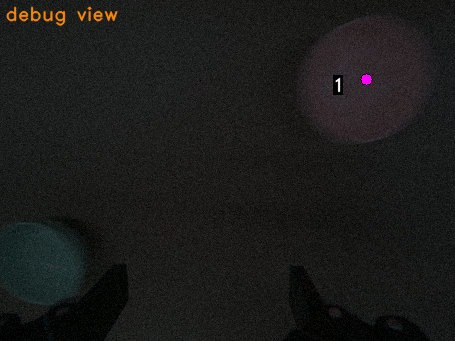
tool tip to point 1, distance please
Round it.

Point 1 is 12 inches away.

